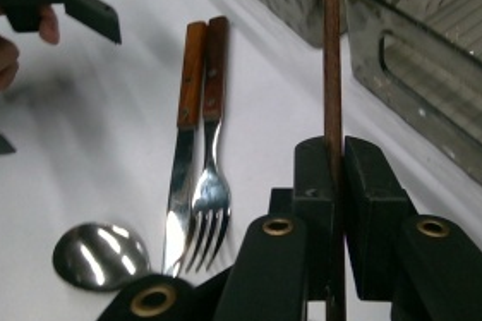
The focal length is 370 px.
1. Grasp planning: width of the spoon located at (x=100, y=261)? Give it in centimetres. Return JSON.
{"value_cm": 4.8}
2. How much distance separates the camera from the fork located at (x=211, y=194)? Give it in centimetres. Return JSON.
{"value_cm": 22.1}
3. camera to the spoon located at (x=100, y=261) distance pls
Give it in centimetres. Return JSON.
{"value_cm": 20.0}
